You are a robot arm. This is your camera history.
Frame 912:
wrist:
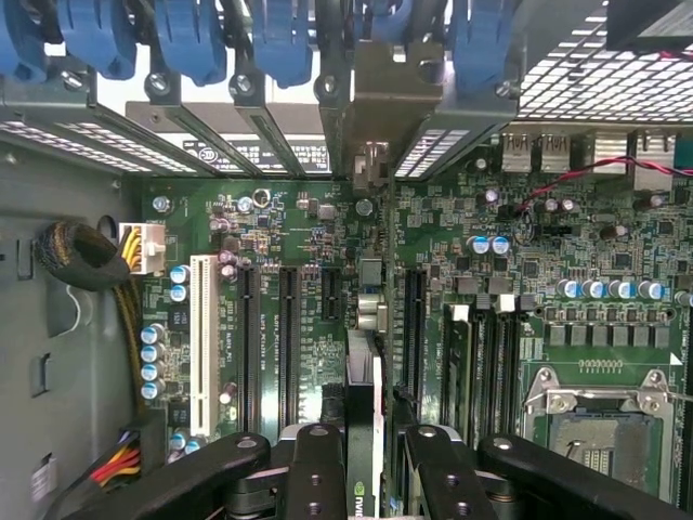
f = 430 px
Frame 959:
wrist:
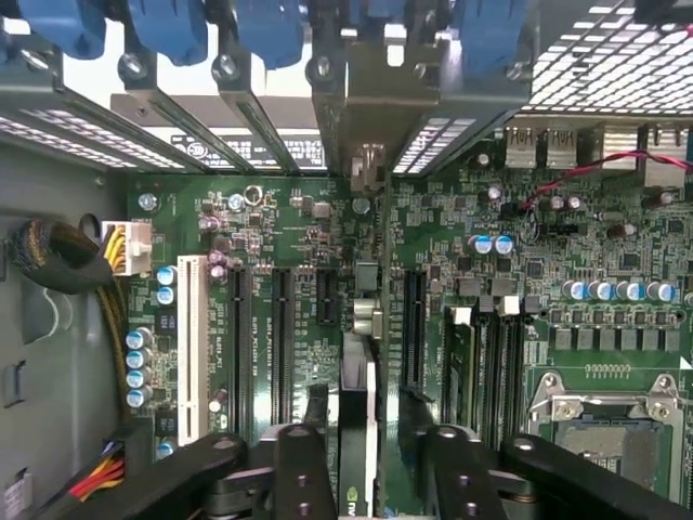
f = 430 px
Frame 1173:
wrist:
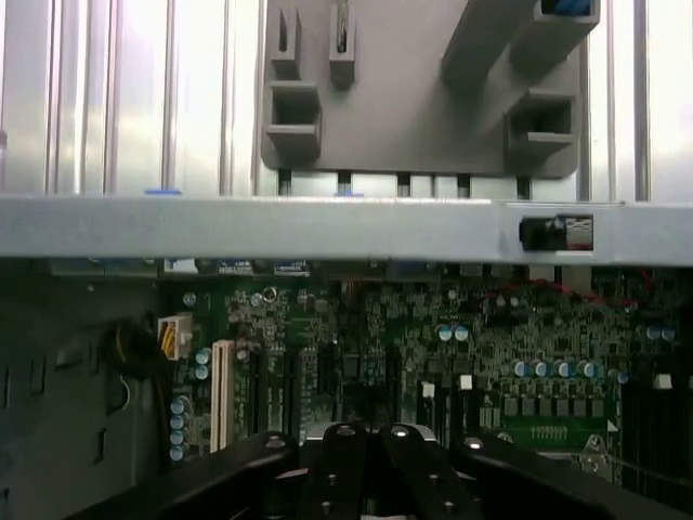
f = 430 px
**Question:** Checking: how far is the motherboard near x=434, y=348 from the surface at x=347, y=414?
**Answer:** 6.6 centimeters

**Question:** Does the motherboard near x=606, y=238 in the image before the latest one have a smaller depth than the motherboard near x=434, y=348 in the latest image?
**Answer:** yes

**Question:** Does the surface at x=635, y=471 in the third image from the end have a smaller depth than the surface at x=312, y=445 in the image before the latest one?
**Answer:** no

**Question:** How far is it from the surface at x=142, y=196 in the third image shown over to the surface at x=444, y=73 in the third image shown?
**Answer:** 23.2 centimeters

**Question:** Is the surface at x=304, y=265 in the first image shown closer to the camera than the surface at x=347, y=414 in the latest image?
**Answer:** yes

